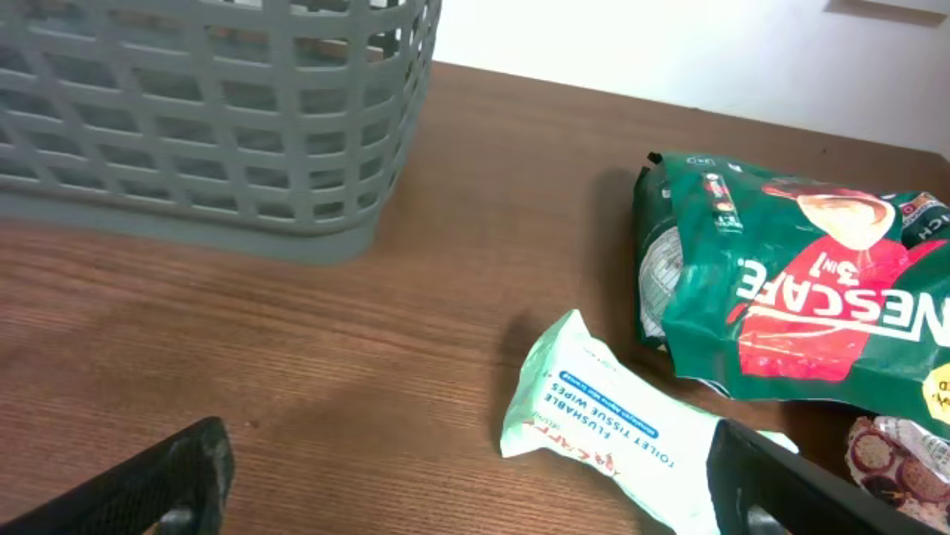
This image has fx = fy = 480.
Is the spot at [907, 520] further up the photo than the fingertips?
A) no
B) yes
A
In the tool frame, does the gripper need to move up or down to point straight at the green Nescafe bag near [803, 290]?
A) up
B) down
B
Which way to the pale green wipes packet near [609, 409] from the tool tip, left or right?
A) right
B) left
A
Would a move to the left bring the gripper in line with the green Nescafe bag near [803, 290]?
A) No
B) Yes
A
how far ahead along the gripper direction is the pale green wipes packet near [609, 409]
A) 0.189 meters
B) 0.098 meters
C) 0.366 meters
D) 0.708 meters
B
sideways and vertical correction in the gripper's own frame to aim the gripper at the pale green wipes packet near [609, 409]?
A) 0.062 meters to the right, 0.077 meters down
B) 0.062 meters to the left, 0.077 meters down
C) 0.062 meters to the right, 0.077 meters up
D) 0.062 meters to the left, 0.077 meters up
A
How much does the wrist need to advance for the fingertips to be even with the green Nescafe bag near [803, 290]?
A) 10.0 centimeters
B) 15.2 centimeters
B
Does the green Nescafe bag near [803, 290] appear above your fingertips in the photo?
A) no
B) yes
B
